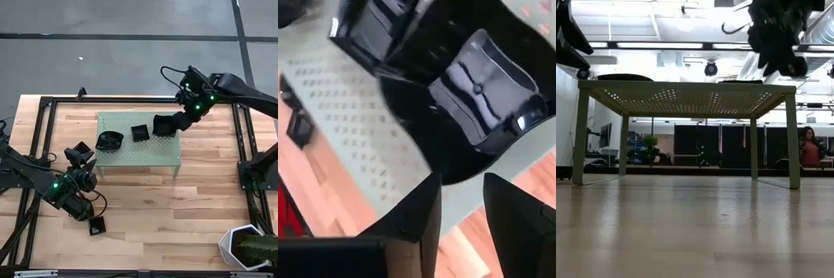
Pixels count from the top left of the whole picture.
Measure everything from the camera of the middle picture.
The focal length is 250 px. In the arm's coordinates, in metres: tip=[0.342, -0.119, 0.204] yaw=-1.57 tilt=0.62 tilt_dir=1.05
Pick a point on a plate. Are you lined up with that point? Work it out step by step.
Plate: at (475, 92)
Spot straight below the gripper: (507, 162)
Gap right in the image ≈ -0.018 m
Gap up in the image ≈ 0.045 m
Image right, in the arm's axes = (cos(yaw), sin(yaw)) = (cos(-1.57), sin(-1.57)) = (0.001, -1.000)
Image up, in the arm's axes = (-sin(yaw), cos(yaw)) = (1.000, 0.001)
Move = gap right * image right + gap up * image up = -0.018 * (0.001, -1.000) + 0.045 * (1.000, 0.001) = (0.045, 0.018) m
Target = tip + move = (0.342, -0.119) + (0.045, 0.018) = (0.387, -0.101) m
Length of the move = sqrt(0.045^2 + 0.018^2) = 0.048 m
Lined up (within 0.02 m)? 0.048 >= 0.02, so no
